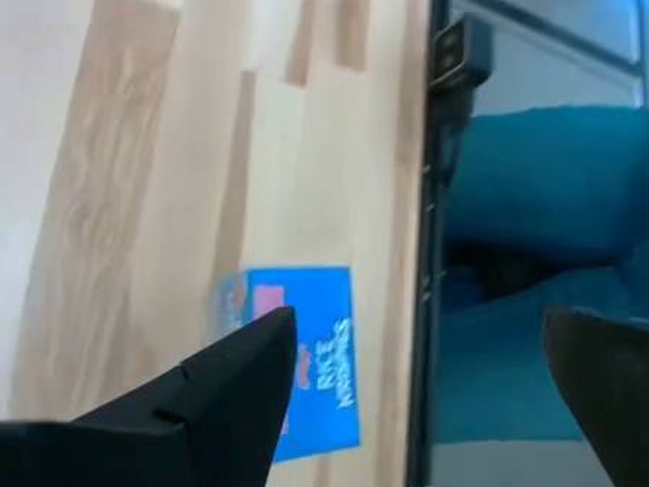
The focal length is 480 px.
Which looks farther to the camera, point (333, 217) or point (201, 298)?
point (333, 217)

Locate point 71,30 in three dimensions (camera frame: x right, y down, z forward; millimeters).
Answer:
(-144, -122, 286)

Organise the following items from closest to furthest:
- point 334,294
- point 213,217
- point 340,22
point 334,294, point 213,217, point 340,22

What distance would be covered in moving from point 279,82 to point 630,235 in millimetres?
459

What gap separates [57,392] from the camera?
25.8 cm

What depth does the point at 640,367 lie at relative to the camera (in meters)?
0.067

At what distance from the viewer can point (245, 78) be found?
32.3cm

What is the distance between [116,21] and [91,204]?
0.113 meters

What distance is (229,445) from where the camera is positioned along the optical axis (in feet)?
0.238

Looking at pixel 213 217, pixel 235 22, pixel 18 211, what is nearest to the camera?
pixel 18 211

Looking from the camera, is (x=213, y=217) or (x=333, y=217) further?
(x=333, y=217)

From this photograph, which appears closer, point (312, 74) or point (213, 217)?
point (213, 217)

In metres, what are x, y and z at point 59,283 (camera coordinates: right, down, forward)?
(-0.140, 0.021, 0.266)

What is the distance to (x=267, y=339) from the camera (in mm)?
88

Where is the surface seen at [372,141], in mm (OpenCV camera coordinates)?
(37, -77, 356)

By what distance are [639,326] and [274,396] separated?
2.62 inches

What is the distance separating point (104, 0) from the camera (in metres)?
0.295

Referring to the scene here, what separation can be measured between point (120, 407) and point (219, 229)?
0.242 meters

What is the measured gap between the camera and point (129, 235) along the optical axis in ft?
0.928

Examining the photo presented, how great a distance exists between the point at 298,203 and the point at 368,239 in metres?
0.058

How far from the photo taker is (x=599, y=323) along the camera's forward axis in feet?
0.261

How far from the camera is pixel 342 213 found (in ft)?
1.109

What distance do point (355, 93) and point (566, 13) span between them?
197.2 centimetres
